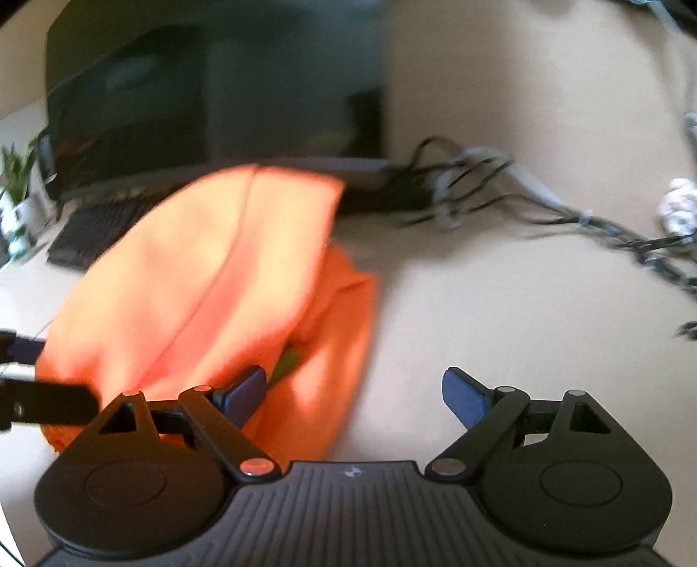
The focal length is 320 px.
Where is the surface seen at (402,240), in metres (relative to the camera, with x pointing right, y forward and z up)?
(0.048, 0.305, 0.056)

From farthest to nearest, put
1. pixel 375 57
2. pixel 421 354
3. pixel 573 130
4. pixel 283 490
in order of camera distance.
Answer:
pixel 573 130 > pixel 421 354 > pixel 375 57 > pixel 283 490

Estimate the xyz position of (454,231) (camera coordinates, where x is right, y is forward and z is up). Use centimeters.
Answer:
(10.0, 31.1, 6.8)

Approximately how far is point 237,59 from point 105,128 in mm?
216

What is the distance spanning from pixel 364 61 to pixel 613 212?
0.315 metres

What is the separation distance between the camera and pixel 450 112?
0.303 meters

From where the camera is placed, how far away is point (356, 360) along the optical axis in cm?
19.1

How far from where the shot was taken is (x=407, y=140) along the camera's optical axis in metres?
0.339

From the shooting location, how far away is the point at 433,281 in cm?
25.3

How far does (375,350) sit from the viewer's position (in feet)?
0.671

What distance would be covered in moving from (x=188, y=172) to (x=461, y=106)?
27.1 centimetres

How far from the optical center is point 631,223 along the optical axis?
0.271 metres

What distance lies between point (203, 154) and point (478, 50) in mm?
279

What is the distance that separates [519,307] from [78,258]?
1.481 feet

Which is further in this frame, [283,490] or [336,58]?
[336,58]

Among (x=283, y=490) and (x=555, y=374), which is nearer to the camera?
(x=283, y=490)

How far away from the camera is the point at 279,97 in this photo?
17.6 cm

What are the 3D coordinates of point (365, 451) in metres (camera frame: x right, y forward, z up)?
(0.007, 0.152, -0.072)

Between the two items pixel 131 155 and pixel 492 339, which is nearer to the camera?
pixel 492 339

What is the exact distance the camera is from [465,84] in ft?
0.911

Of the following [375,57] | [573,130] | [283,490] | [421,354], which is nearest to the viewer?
[283,490]

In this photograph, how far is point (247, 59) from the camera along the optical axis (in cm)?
16.8

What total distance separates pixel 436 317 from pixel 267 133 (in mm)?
165
